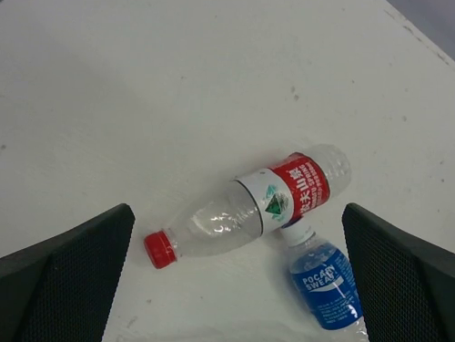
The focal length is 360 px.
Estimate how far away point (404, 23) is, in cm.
54.9
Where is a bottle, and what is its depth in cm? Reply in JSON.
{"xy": [257, 202], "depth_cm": 33.1}
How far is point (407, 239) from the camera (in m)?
0.10
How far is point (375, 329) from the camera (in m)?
0.11
